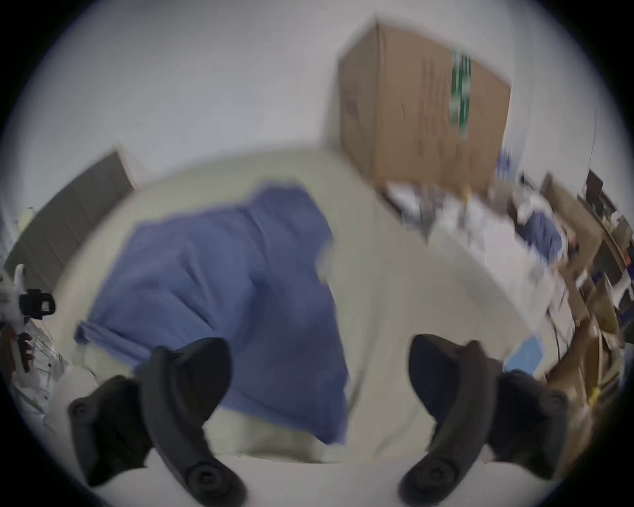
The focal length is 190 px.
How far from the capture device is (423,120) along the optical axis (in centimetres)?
38.8

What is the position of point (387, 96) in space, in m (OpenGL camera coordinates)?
(0.182, 0.408, -0.351)

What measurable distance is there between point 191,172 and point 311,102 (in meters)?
0.77

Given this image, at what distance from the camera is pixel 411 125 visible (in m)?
0.40

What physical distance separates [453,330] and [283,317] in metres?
0.27

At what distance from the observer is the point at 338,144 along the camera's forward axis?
3.188ft

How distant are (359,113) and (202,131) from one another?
0.90 m

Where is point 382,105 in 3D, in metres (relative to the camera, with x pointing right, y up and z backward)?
(0.171, 0.388, -0.371)

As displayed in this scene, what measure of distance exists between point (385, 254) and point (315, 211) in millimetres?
188

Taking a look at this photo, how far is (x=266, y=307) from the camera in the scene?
274mm

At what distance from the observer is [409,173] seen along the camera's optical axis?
0.51 m

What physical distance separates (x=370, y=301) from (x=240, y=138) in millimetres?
1086

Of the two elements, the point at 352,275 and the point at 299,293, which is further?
the point at 352,275

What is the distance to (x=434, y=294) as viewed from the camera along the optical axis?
0.926ft

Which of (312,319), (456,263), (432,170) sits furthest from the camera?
(432,170)

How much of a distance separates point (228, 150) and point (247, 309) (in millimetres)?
1042

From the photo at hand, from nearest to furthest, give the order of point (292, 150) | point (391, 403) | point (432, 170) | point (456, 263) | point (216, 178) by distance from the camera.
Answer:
1. point (391, 403)
2. point (456, 263)
3. point (432, 170)
4. point (216, 178)
5. point (292, 150)

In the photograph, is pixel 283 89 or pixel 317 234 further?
pixel 283 89

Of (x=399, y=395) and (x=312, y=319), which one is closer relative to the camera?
(x=399, y=395)

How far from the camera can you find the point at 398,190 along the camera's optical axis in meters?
0.54

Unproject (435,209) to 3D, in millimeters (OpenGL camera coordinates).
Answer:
(328, 122, -443)

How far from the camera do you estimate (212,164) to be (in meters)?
0.89

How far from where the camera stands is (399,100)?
0.35 m
